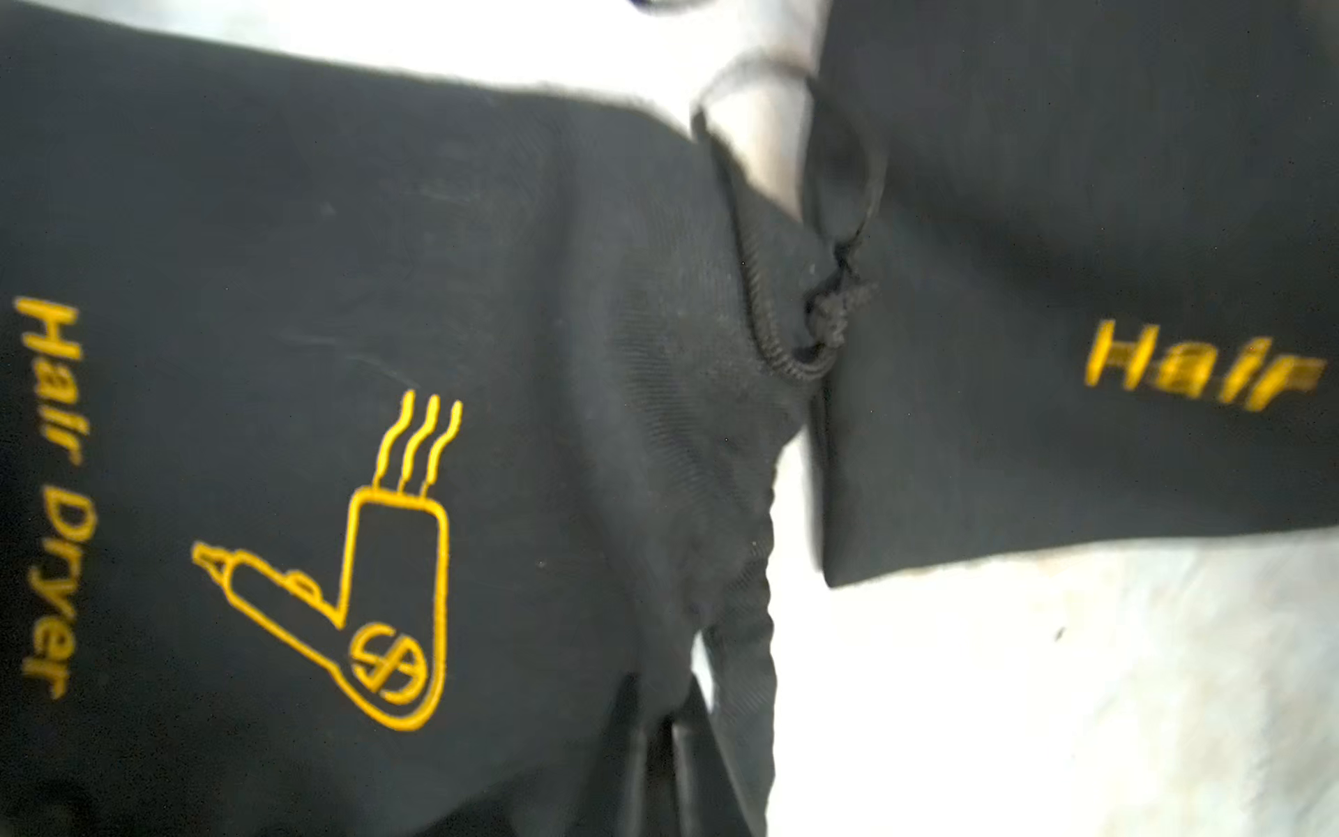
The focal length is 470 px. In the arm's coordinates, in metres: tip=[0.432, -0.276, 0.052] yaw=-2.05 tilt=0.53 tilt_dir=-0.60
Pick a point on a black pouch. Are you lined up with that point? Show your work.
Black pouch: pixel (1081, 381)
Spot straight below the gripper: (651, 628)
Offset right in the picture ≈ 0.102 m
Offset up in the picture ≈ 0.062 m
Picture right, in the arm's axes = (cos(yaw), sin(yaw)) = (cos(-2.05), sin(-2.05)) = (-0.461, -0.887)
Picture up, in the arm's axes = (-sin(yaw), cos(yaw)) = (0.887, -0.461)
Move = offset right × picture right + offset up × picture up = 0.102 × (-0.461, -0.887) + 0.062 × (0.887, -0.461) = (0.008, -0.119) m
Target = tip + move = (0.432, -0.276) + (0.008, -0.119) = (0.440, -0.395) m
Distance to move = √(0.008² + (-0.119)²) = 0.119 m
Lined up (within 0.02 m)? 0.119 ≥ 0.02, so no
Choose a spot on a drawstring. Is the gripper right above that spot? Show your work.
Drawstring: pixel (806, 364)
Spot straight below the gripper: (651, 628)
Offset right in the picture ≈ 0.038 m
Offset up in the picture ≈ 0.066 m
Picture right, in the arm's axes = (cos(yaw), sin(yaw)) = (cos(-2.05), sin(-2.05)) = (-0.461, -0.887)
Picture up, in the arm's axes = (-sin(yaw), cos(yaw)) = (0.887, -0.461)
Move = offset right × picture right + offset up × picture up = 0.038 × (-0.461, -0.887) + 0.066 × (0.887, -0.461) = (0.041, -0.064) m
Target = tip + move = (0.432, -0.276) + (0.041, -0.064) = (0.473, -0.340) m
Distance to move = √(0.041² + (-0.064)²) = 0.076 m
Lined up (within 0.02 m)? 0.076 ≥ 0.02, so no
